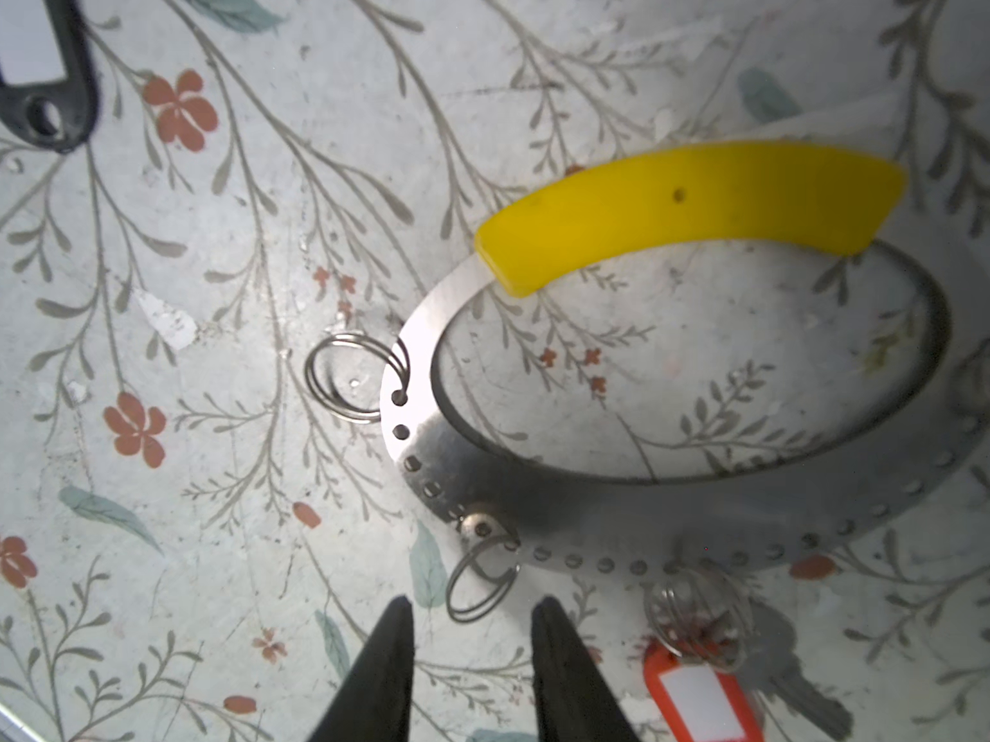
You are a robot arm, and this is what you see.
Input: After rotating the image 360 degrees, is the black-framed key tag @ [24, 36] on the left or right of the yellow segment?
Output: left
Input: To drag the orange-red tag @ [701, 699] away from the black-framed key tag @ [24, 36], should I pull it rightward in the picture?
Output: yes
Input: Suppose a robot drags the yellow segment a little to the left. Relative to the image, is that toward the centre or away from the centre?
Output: toward the centre
